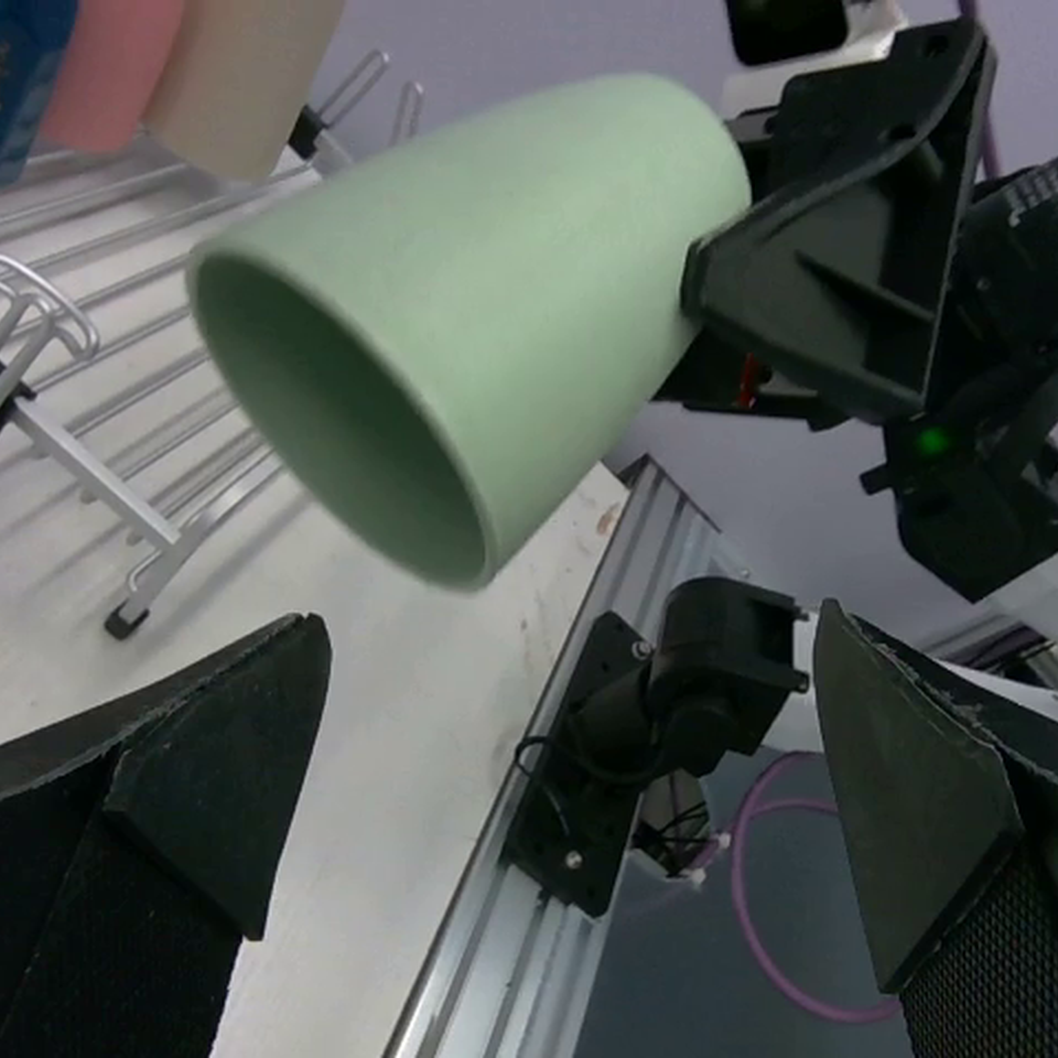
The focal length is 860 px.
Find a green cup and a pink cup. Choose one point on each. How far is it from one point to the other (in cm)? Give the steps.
Green cup: pixel (446, 325), depth ~ 13.5 cm
Pink cup: pixel (122, 38), depth ~ 38.1 cm
Offset in the image plane ~ 27.0 cm
Depth offset = 38.1 - 13.5 = 24.6 cm
Straight-line distance = sqrt(offset in the image plane**2 + depth offset**2) = sqrt(27.0**2 + 24.6**2) = 36.5 cm
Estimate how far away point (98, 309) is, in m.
0.44
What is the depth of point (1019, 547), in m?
0.33
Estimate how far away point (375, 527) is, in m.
0.18
